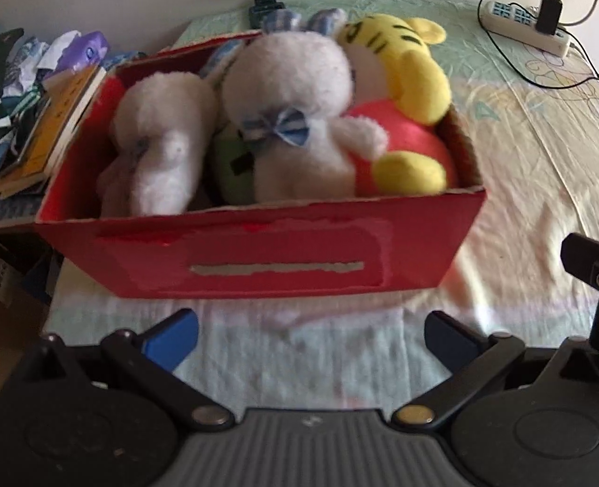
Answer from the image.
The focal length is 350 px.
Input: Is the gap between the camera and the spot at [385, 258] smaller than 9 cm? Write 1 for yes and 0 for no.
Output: 0
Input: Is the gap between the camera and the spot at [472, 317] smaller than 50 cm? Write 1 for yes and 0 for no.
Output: 1
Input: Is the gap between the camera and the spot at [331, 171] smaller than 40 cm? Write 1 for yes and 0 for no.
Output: 1
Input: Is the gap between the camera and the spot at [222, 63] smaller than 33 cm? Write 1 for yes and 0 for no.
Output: 1
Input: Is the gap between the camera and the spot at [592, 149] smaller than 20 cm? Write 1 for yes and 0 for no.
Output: 0
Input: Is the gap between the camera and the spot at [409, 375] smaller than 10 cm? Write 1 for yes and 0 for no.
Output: 0
